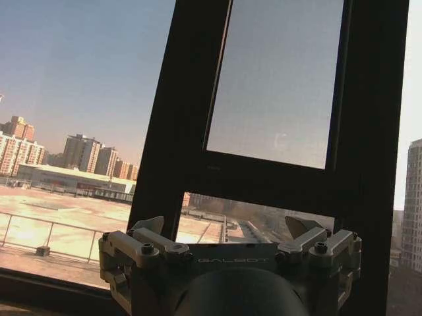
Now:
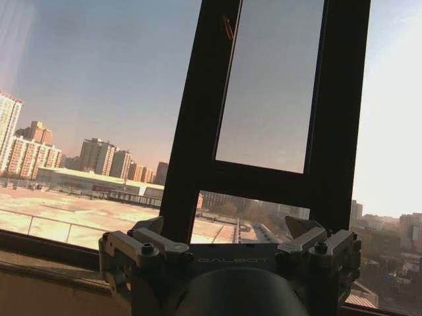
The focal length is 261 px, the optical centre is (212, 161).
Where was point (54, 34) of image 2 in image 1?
[36, 26]
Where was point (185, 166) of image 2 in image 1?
[171, 163]
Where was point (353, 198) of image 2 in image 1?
hidden
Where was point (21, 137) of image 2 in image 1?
[1, 132]
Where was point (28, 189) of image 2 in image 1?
[7, 186]
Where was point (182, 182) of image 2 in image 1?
[168, 179]
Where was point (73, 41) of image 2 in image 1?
[56, 34]
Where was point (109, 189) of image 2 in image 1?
[94, 186]
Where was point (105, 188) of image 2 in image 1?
[89, 186]
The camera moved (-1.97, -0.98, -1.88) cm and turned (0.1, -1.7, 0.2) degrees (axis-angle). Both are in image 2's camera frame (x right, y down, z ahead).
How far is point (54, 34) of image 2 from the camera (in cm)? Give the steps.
Same point in image 1: (36, 26)
Lens distortion: small
With the camera's turn undone = (36, 26) rotated by (-0.1, 1.7, -0.2) degrees = (47, 30)
Disparity in x = 47 - 54 = -7 px, too small to triangulate
Estimated depth ~ 121.5 cm
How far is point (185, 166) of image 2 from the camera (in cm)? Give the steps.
Same point in image 1: (171, 163)
Lens distortion: small
With the camera's turn undone = (171, 163) rotated by (-0.1, 1.7, -0.2) degrees = (179, 164)
Disparity in x = 179 - 185 = -6 px, too small to triangulate
Estimated depth ~ 100.8 cm
